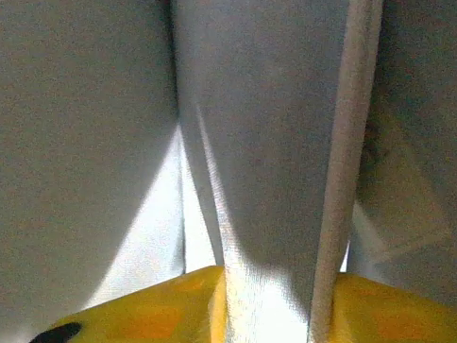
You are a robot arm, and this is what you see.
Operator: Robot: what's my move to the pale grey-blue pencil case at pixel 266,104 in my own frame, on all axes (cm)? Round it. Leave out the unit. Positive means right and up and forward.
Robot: +0, +5, +1
